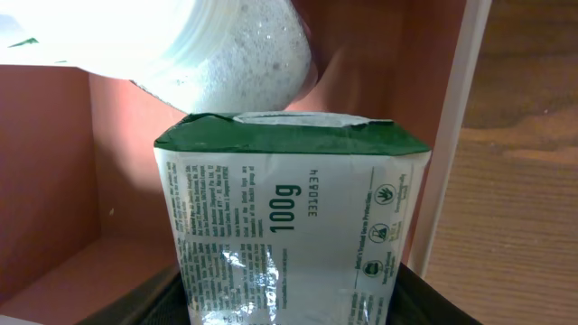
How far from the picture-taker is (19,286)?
155 mm

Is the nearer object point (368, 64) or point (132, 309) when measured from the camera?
point (132, 309)

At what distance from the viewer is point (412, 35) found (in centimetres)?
15.8

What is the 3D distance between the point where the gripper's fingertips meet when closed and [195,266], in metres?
0.038

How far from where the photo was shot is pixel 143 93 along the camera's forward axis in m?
0.186

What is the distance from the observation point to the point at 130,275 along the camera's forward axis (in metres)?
0.179

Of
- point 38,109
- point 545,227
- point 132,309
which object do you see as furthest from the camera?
point 545,227

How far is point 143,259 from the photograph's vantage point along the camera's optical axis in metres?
0.195

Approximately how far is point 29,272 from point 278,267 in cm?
17.3

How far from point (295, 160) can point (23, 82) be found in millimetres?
162

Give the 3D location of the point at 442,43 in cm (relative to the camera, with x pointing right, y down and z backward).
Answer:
(8.4, -6.4, -15.7)

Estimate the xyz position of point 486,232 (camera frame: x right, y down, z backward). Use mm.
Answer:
(125, 44, -181)

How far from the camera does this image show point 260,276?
0.065 metres

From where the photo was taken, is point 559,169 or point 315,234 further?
point 559,169

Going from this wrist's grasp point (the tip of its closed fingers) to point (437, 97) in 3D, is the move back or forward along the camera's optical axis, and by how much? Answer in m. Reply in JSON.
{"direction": "forward", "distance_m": 0.070}

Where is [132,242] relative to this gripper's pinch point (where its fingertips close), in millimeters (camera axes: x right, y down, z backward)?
(-111, 24, -116)

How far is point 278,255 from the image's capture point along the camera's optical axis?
63mm

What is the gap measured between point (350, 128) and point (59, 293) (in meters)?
0.186

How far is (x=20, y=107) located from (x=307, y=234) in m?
0.164

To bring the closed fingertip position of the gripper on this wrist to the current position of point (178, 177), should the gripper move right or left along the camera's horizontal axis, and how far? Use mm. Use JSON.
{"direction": "left", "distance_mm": 21}

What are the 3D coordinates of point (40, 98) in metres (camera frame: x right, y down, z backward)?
(-0.129, -0.033, -0.152)

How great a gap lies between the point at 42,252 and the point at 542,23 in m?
0.299

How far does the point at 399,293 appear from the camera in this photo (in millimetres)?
69

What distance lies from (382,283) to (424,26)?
0.474 feet

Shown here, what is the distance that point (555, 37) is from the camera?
0.493ft

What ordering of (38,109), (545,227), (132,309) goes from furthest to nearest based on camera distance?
1. (545,227)
2. (38,109)
3. (132,309)

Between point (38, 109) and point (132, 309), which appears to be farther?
point (38, 109)
